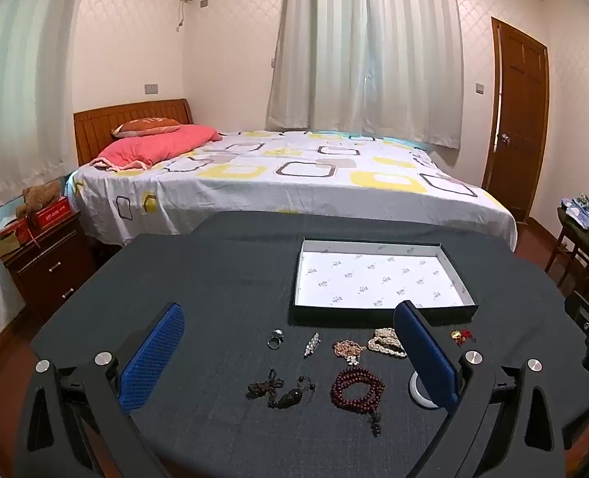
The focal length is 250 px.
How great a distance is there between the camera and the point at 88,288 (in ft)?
1.34

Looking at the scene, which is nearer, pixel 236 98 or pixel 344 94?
pixel 344 94

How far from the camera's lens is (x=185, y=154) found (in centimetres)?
130.5

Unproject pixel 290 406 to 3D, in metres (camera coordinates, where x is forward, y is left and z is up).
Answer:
(0.260, 0.004, -0.204)

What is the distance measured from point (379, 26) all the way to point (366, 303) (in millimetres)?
2105

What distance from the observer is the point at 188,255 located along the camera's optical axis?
0.54 metres

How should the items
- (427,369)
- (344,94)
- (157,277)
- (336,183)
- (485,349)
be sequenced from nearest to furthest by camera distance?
(427,369)
(485,349)
(157,277)
(336,183)
(344,94)

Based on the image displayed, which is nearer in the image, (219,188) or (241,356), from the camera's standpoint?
(241,356)

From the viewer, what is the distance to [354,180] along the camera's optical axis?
31.72 inches

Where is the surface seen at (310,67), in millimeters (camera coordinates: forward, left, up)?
(1708, -140, 1387)

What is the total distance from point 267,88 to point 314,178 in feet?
5.11

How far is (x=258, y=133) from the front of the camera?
193.5cm

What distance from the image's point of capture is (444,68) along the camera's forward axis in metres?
1.46

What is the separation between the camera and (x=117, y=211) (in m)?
0.92

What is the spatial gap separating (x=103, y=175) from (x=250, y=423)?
1214 mm

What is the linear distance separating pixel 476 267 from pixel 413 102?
1718 millimetres

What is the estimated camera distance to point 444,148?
184.1 centimetres

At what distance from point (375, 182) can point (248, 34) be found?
193.9 centimetres

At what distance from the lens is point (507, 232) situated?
0.67m

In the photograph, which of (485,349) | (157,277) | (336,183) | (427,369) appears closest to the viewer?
(427,369)

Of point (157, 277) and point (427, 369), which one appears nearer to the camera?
point (427, 369)

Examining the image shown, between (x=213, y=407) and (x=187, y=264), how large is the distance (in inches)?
12.76

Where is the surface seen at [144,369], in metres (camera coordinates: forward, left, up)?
(0.067, 0.051, -0.045)
